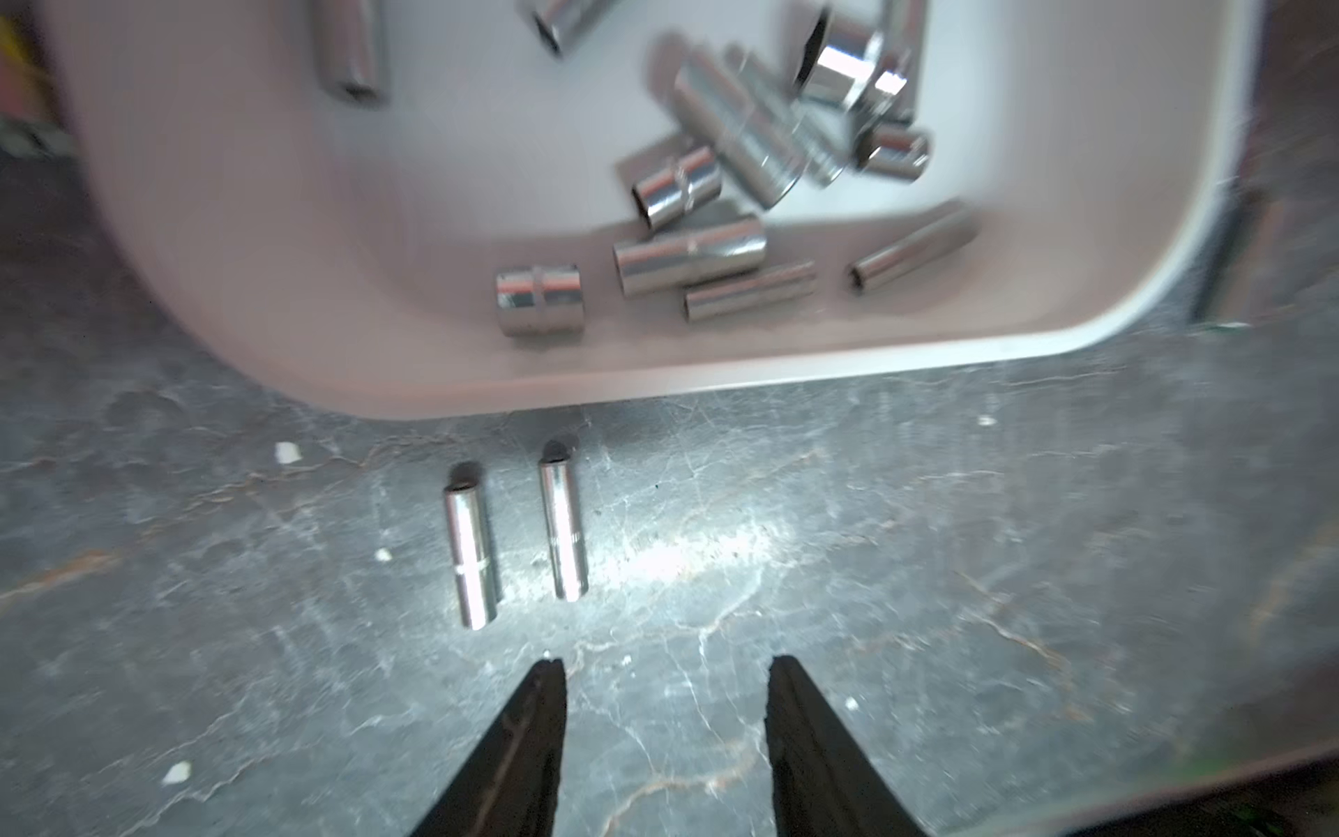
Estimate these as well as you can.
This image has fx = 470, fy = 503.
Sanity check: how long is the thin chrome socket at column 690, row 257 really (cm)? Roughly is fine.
5 cm

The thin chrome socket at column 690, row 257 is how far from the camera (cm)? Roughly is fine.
15 cm

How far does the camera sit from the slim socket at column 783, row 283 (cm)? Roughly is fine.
16 cm

